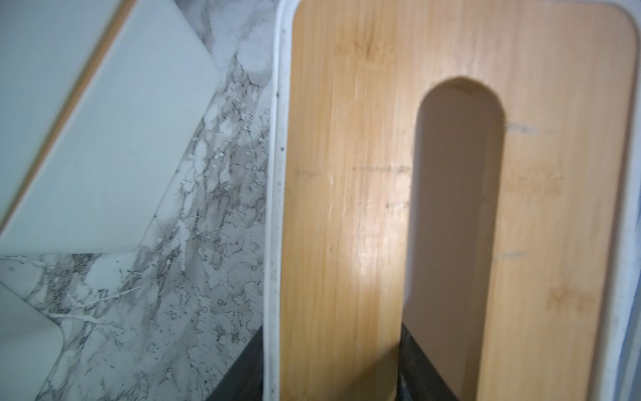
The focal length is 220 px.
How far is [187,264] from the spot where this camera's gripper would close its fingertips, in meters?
0.181

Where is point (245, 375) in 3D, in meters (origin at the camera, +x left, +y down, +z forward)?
(0.023, 0.045, 0.063)

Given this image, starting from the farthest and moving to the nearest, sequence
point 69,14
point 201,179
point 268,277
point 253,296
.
point 201,179
point 253,296
point 69,14
point 268,277

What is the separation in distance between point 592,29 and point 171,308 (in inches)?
12.15

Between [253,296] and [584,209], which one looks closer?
[584,209]

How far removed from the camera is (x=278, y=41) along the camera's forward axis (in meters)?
0.066

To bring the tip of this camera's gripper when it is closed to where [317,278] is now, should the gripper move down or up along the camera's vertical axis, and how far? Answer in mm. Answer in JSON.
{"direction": "up", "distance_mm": 29}

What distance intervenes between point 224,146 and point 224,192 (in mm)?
47

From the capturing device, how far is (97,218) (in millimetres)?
177

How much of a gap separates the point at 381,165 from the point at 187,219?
0.220 m

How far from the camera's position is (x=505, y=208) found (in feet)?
0.256

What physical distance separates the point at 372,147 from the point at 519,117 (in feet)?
0.173

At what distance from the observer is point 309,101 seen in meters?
0.069

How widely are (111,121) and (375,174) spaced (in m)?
0.197

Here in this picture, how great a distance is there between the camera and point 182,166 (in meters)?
0.233

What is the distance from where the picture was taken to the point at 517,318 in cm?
8.1

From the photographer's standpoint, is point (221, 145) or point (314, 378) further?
point (221, 145)

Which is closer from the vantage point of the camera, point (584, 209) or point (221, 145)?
point (584, 209)

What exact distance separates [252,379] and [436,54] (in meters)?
0.111

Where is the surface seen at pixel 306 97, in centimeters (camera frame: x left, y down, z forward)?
(0.6, -3.1, 6.8)

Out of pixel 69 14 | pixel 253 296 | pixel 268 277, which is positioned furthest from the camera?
pixel 253 296

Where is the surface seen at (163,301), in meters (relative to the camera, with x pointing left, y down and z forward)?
(0.155, 0.086, 0.211)

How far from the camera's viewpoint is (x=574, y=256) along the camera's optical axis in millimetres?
82

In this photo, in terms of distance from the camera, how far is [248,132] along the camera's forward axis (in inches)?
9.27

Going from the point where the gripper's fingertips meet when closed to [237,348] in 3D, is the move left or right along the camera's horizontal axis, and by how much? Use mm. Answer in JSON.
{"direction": "left", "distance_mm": 81}

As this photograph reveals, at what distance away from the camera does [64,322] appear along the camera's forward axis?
0.213 meters

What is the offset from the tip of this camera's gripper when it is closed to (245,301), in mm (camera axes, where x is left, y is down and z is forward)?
(76, 33, 110)
